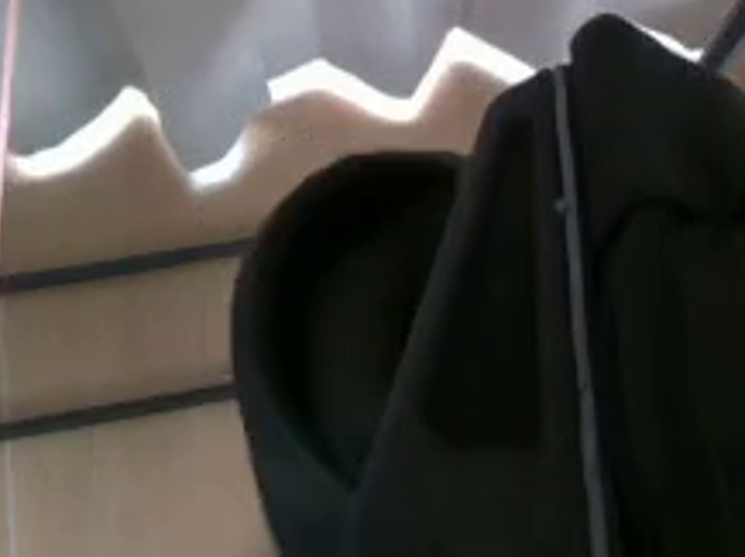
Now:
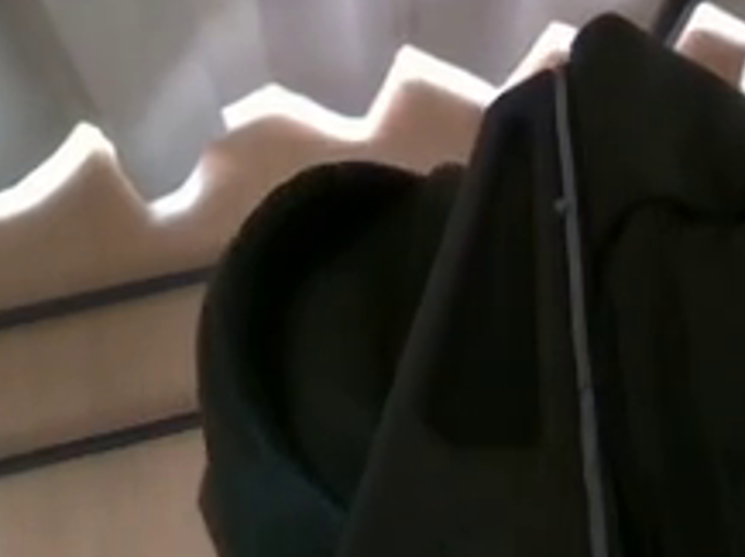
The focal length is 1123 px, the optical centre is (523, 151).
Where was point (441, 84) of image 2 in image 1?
[488, 68]
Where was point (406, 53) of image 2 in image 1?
[456, 35]
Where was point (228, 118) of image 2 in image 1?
[273, 91]
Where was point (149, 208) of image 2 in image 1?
[190, 176]
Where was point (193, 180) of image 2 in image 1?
[236, 151]
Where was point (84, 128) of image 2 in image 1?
[129, 92]
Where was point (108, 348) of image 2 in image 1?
[142, 315]
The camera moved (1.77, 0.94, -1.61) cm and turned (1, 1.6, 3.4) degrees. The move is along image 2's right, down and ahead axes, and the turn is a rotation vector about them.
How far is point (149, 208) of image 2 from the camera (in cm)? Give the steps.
Same point in image 1: (190, 176)
Lens distortion: small
Corrected for the turn = (190, 176) rotated by (-1, -1.6, -3.4) degrees = (158, 217)
Shift in x = 158 - 149 = 9 px, too small to triangulate
Depth by eye ~ 135.5 cm
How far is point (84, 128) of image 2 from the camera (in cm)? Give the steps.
Same point in image 1: (129, 92)
Lens distortion: small
Corrected for the turn = (129, 92) rotated by (-1, -1.6, -3.4) degrees = (91, 136)
Shift in y = 136 - 128 = 8 px, too small to triangulate
Depth by eye ~ 134.6 cm
